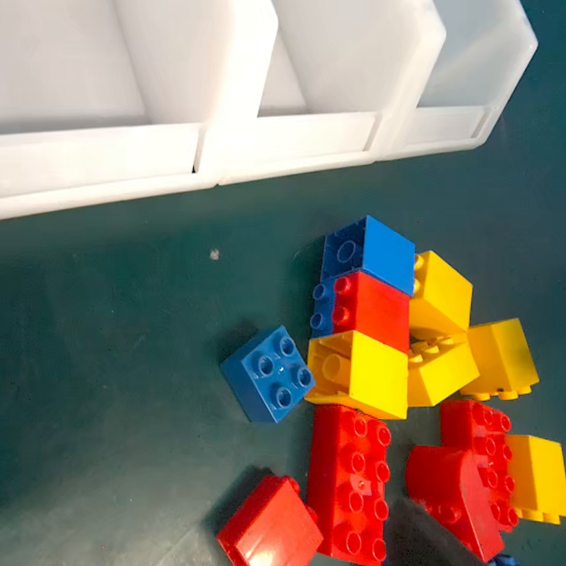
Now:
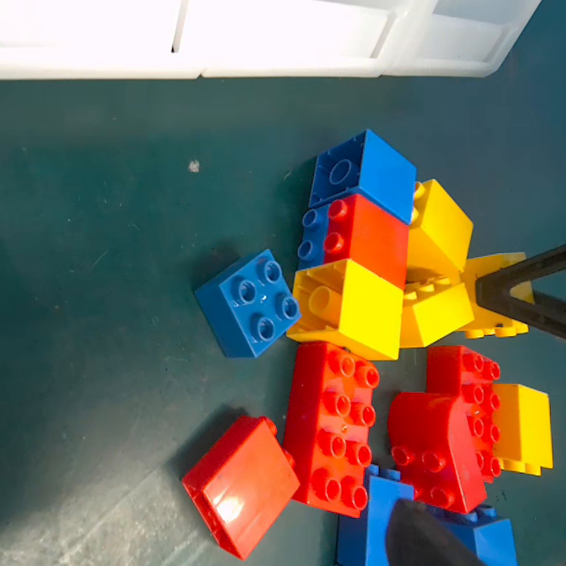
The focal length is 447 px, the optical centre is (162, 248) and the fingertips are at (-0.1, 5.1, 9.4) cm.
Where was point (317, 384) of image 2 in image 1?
[334, 444]
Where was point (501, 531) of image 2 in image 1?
out of view
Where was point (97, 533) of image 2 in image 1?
out of view
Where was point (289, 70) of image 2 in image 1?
[292, 171]
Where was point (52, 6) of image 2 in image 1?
[100, 156]
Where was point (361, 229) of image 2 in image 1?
[365, 303]
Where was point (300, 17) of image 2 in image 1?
[299, 130]
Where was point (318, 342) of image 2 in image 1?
[333, 405]
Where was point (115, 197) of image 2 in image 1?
[149, 288]
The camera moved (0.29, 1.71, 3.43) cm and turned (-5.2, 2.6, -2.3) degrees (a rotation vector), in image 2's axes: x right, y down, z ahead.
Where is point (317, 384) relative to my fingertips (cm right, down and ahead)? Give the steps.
In image 1: (334, 444)
Lens distortion: small
With the camera's turn undone = (334, 444) rotated by (5.2, -2.6, 2.3) degrees = (299, 401)
Parallax in x = 299 − 317 = -18 px
Pixels from centre = 299 − 162 = 137 px
Depth = (focal length × move right − pixels from centre × move ahead) / parallax = (447 × 0.29 − 137 × 3.43) / (-18) = (129.63 − 469.91) / (-18) = -340.28 / (-18) = 18.9 cm
Right of the camera ≈ 6.6 cm
Down from the camera ≈ 5.4 cm
Offset = (right, down, depth) − fingertips = (6.6, 5.4, 18.9) − (-0.1, 5.1, 9.4) = (6.7, 0.3, 9.5) cm
Is that point where the fingertips would close? no
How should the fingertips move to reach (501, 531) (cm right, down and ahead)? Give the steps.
In image 1: out of view, so can't triangulate
Depth by eye ≈ 22.0 cm
Right of the camera ≈ 16.8 cm
Down from the camera ≈ 13.0 cm
Offset = (right, down, depth) − fingertips = (16.8, 13.0, 22.0) − (-0.1, 5.1, 9.4) = (16.9, 7.9, 12.6) cm
Is that point where the fingertips would close? no
